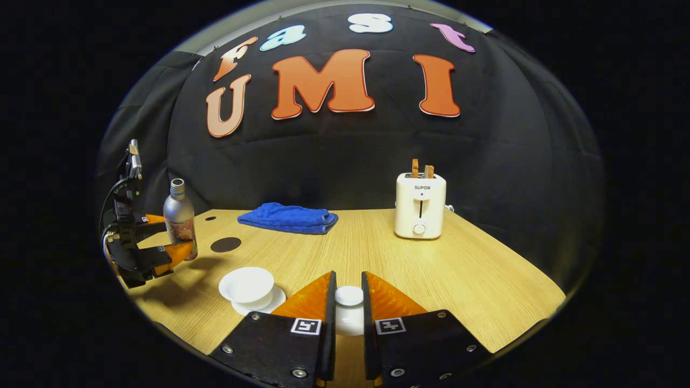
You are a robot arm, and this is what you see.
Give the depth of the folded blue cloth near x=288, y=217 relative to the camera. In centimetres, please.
52.8 centimetres
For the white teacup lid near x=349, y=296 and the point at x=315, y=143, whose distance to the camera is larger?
the point at x=315, y=143
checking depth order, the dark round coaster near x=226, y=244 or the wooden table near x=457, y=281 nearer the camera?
the wooden table
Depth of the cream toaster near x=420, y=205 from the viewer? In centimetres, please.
35.5 centimetres
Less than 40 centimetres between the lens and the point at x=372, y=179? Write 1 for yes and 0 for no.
0
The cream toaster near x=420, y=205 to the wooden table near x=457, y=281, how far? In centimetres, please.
20.3 centimetres
